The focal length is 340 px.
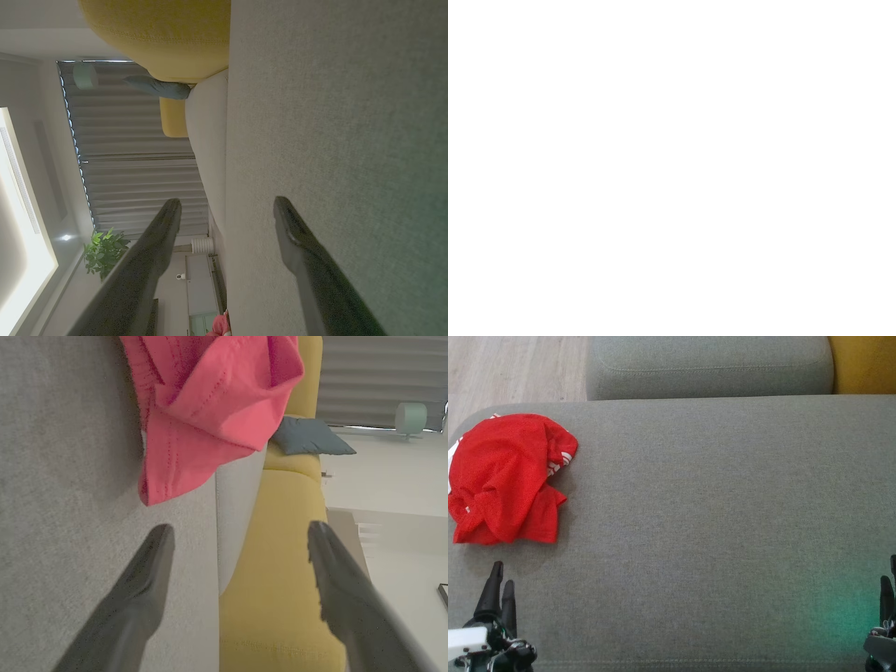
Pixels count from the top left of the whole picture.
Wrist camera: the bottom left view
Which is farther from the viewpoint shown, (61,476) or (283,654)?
(283,654)

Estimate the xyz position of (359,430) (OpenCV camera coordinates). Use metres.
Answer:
(1.465, -0.796, 3.641)

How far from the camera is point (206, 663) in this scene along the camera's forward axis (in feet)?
1.509

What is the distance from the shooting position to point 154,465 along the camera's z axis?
7.38 inches

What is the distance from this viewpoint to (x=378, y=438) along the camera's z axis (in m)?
3.378

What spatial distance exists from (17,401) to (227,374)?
0.285 feet

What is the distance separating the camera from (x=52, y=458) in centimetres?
15.0

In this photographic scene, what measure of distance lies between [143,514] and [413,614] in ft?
6.014

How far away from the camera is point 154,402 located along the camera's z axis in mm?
177

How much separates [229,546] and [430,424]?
3662 millimetres

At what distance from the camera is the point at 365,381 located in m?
3.481

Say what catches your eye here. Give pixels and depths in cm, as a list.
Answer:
- garment [211,363]: 15.3 cm

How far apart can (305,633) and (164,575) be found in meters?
0.848

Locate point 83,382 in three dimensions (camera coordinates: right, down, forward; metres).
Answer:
(-0.066, -0.058, 0.164)

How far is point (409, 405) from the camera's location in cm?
307.5

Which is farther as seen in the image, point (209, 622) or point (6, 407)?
point (209, 622)

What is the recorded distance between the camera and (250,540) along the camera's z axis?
1196 mm

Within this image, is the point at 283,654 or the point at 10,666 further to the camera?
the point at 283,654
